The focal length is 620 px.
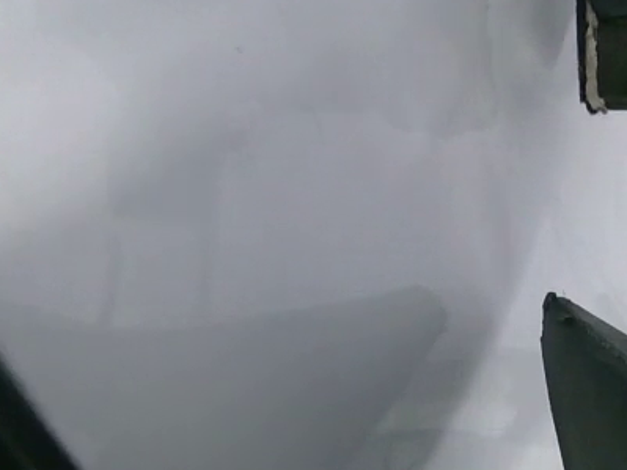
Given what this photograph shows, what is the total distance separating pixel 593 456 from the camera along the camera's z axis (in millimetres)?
106

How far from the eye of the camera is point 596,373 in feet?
0.34

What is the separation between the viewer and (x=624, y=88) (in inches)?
5.77

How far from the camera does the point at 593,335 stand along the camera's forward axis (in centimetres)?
11.1
